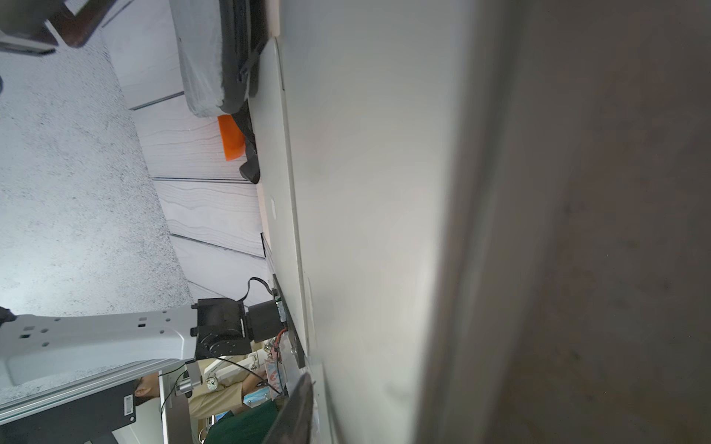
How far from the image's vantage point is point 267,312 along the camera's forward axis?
431 millimetres

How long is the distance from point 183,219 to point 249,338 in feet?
1.196

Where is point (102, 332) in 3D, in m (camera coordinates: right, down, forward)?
(-0.341, 0.128, 0.340)

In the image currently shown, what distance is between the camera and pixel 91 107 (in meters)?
0.482

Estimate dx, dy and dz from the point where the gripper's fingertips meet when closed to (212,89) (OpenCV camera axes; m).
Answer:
(-0.146, -0.189, 0.165)

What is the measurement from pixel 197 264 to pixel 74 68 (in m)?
0.427

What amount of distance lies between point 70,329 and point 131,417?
0.625m

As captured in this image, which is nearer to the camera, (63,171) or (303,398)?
(303,398)

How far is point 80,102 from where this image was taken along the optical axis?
0.472 m

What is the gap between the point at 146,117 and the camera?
509 mm

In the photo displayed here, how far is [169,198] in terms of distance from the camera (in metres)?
0.582

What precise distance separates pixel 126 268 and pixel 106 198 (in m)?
0.162

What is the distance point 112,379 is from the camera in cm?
62.5

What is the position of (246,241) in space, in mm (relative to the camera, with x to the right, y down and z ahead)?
(-287, 24, 680)

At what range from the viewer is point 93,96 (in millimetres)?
477

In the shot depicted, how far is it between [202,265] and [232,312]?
0.325m

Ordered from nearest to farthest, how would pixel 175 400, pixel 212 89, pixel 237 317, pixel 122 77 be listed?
pixel 212 89 → pixel 237 317 → pixel 122 77 → pixel 175 400

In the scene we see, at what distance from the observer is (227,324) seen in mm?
398

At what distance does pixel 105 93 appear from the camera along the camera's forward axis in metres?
0.483

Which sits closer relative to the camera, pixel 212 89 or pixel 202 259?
pixel 212 89

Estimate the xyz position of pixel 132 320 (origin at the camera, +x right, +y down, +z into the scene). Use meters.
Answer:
(-0.318, 0.120, 0.361)

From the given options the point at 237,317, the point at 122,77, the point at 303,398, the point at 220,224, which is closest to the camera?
the point at 303,398

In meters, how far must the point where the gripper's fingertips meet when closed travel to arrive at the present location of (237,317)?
0.381

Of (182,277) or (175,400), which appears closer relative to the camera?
(182,277)

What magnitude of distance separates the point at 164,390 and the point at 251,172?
0.777 metres

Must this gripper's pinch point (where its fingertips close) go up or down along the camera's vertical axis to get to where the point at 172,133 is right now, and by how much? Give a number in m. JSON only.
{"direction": "up", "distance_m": 0.247}
